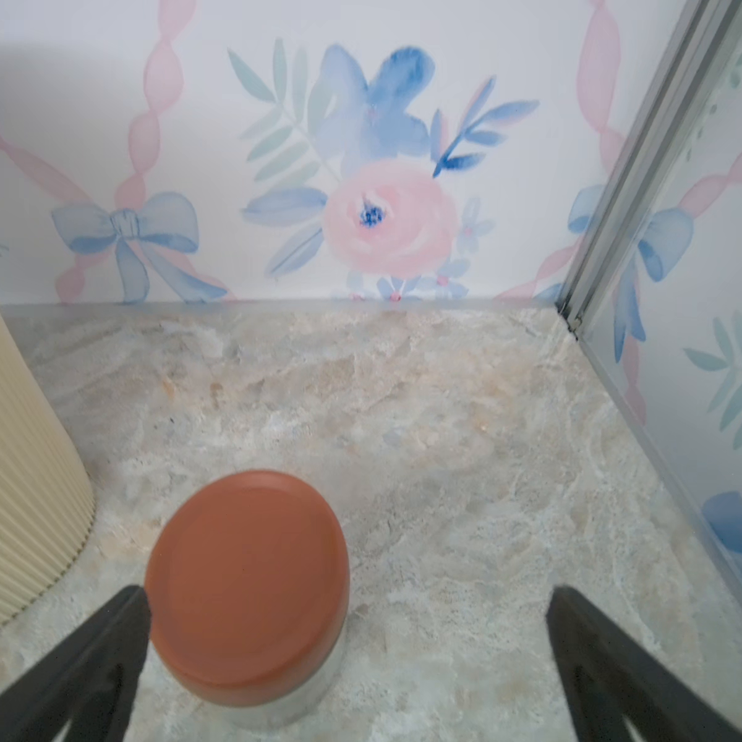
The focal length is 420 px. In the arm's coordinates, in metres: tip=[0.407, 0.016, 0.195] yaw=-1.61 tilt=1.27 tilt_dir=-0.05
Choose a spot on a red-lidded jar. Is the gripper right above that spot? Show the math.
Red-lidded jar: at (245, 585)
Spot straight below the gripper: (344, 739)
Error right in the picture: about -0.041 m
Error up in the picture: about 0.030 m
Picture right, in the arm's axes = (cos(yaw), sin(yaw)) = (cos(-1.61), sin(-1.61)) = (-0.039, -0.999)
Picture up, in the arm's axes = (-sin(yaw), cos(yaw)) = (0.999, -0.039)
Move = error right * picture right + error up * picture up = -0.041 * (-0.039, -0.999) + 0.030 * (0.999, -0.039) = (0.032, 0.040) m
Goal = tip + move = (0.407, 0.016) + (0.032, 0.040) = (0.439, 0.056) m
Length of the move = sqrt(0.032^2 + 0.040^2) = 0.051 m
Lined up (within 0.02 m)? 0.051 >= 0.02, so no
